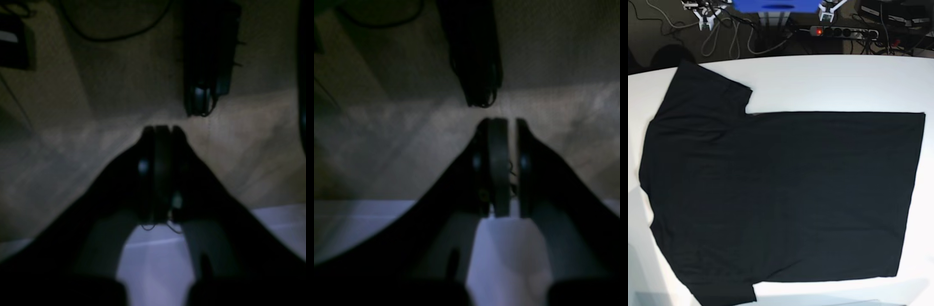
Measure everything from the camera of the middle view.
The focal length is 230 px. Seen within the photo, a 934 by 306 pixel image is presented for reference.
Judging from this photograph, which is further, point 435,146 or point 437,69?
point 435,146

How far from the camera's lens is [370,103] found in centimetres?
80.1

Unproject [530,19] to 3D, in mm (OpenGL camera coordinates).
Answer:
(153, 319, -537)

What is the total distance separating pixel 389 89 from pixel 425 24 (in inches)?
9.38

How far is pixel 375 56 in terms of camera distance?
2.197ft

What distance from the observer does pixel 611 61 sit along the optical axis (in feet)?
1.831

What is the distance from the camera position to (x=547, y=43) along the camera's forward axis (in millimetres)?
568

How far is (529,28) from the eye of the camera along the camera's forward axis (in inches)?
21.78

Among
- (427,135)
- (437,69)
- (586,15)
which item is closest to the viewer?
(586,15)

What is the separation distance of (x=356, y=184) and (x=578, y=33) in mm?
1132

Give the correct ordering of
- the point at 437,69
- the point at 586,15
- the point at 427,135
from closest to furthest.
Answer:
the point at 586,15, the point at 437,69, the point at 427,135

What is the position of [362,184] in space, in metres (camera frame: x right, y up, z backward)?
(-0.478, -0.151, -1.210)

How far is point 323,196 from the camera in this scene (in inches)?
54.07

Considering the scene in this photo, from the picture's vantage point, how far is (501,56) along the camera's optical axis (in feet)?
2.014

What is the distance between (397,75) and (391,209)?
79.2 centimetres

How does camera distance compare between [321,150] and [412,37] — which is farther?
[321,150]

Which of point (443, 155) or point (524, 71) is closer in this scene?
point (524, 71)

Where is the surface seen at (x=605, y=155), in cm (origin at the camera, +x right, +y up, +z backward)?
(52.6, -1.1, -80.7)

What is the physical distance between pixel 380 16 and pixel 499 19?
0.279 m

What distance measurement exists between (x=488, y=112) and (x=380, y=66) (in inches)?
12.91

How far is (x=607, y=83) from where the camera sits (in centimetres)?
60.3

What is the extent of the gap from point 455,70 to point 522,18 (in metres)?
0.214

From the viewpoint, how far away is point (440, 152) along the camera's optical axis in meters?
0.929
